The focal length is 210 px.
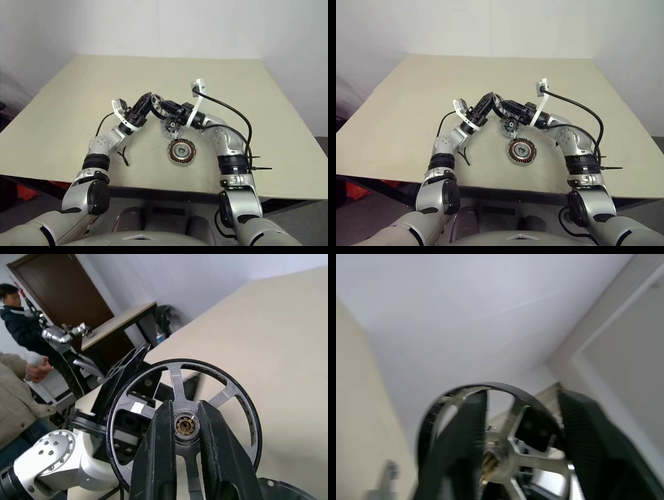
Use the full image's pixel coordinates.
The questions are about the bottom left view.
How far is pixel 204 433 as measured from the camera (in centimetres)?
7.9

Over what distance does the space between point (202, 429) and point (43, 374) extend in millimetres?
888

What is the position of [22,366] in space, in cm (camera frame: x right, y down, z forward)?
(-55.7, -4.2, 81.8)

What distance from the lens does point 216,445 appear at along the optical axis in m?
0.07

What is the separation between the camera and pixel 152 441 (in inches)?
2.76

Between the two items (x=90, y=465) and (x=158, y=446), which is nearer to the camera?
(x=158, y=446)

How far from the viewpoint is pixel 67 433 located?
0.23 metres

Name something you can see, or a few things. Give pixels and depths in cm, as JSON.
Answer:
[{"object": "spoked rotor", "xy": [185, 425], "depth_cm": 9.3}]

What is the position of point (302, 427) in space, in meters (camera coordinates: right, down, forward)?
(0.147, 0.054, 0.223)

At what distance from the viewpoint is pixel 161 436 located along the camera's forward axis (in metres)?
0.07

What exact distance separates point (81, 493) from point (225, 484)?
0.33 m

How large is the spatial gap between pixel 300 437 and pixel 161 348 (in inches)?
20.56

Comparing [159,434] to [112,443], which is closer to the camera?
[159,434]

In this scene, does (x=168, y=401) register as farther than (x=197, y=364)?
No

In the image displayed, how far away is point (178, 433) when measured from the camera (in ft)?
0.30

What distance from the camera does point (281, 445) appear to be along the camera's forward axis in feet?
0.72

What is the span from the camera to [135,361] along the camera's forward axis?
0.463ft

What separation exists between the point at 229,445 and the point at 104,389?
0.12m
